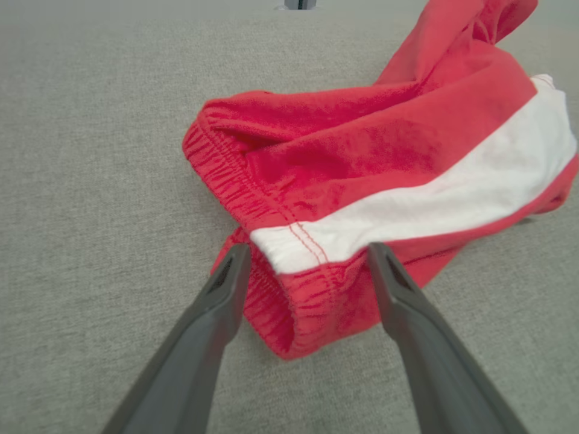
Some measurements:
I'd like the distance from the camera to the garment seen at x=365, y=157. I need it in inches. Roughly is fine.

roughly 5 in

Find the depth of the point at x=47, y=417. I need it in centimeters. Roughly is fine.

roughly 11 cm

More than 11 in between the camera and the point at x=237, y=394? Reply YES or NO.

NO

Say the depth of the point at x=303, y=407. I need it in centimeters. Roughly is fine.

roughly 12 cm

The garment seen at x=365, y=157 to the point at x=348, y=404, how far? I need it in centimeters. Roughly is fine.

roughly 11 cm

